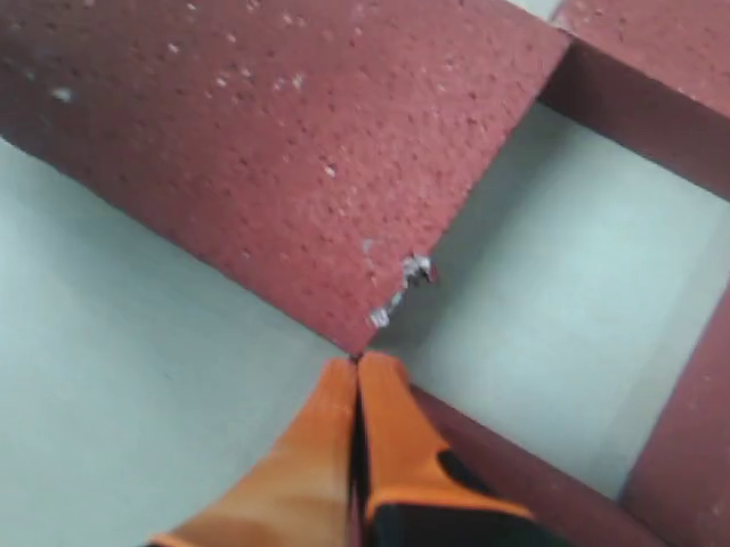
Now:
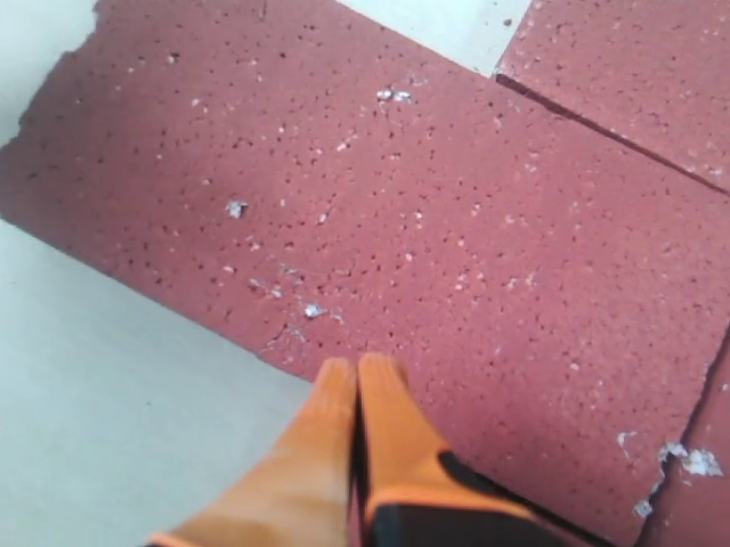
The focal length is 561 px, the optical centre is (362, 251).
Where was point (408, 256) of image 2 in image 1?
moved
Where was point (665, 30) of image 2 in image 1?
out of view
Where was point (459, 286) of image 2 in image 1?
moved
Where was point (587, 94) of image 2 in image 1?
[654, 50]
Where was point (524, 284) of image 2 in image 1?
moved
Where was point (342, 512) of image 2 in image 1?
on the gripper
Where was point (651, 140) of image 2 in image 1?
[724, 103]
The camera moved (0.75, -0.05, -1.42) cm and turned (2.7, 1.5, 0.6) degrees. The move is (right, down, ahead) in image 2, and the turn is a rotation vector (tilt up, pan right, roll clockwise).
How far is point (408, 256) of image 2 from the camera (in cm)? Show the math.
Match in image 1: it moved, so can't triangulate
Depth by eye: about 18.2 cm
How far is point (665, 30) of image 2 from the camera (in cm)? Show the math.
Match in image 1: out of view, so can't triangulate
Depth by eye: about 20.1 cm
